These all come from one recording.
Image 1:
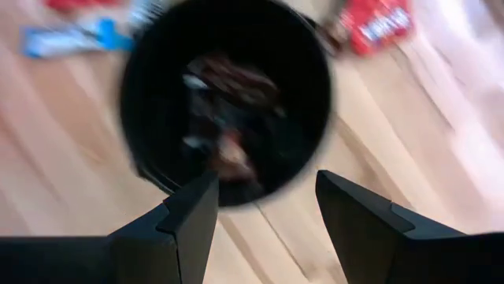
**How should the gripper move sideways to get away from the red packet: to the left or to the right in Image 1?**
Left.

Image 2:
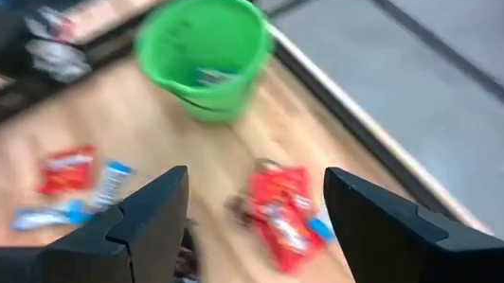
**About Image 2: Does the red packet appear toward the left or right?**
Left.

